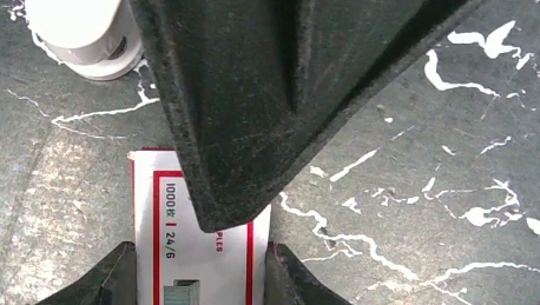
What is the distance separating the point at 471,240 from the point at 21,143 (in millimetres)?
147

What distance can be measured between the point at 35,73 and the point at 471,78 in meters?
0.138

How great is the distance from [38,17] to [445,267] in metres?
0.140

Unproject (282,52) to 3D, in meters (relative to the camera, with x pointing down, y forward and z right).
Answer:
(-0.015, 0.081, 0.002)

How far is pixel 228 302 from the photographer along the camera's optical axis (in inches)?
5.82

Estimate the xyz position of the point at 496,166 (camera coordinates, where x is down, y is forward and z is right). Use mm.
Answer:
(5, 172, 73)

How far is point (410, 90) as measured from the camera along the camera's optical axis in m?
0.169

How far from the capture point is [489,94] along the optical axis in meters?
0.173

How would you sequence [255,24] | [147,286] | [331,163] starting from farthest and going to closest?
[331,163]
[147,286]
[255,24]

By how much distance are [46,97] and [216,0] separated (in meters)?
0.105

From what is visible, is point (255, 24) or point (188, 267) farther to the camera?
point (188, 267)

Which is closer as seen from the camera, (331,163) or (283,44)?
(283,44)

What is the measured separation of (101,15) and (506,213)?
0.138 m

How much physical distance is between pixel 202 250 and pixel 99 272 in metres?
0.040

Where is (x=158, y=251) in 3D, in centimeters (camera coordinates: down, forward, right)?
(2.9, 14.6, -3.3)

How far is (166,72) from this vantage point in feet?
0.245

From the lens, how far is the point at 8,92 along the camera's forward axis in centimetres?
15.3

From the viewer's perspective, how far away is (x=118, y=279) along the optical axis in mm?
110

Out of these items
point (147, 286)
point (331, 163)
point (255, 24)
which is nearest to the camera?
point (255, 24)

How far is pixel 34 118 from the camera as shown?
15.4 cm

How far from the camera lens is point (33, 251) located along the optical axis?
0.499 feet

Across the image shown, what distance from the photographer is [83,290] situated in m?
0.099

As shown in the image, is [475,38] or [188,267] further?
[475,38]
